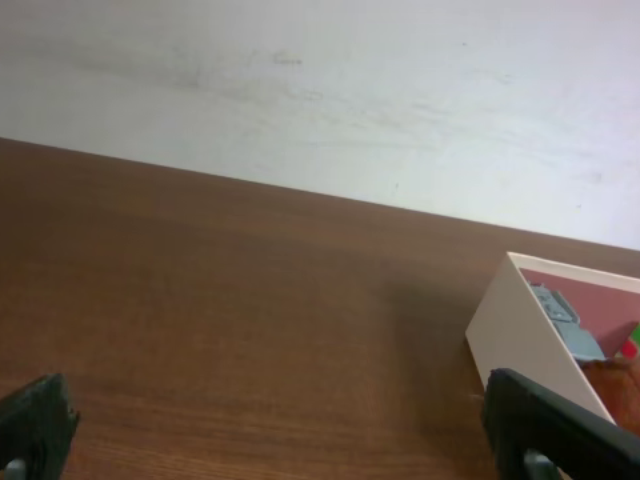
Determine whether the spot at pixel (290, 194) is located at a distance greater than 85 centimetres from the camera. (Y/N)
N
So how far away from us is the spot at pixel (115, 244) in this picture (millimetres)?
approx. 417 millimetres
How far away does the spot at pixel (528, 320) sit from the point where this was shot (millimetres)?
approx. 318 millimetres
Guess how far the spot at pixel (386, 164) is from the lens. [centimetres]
approx. 62 centimetres
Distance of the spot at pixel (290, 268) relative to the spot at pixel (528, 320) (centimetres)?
approx. 22 centimetres
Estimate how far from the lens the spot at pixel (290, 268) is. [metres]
approx. 0.45 metres
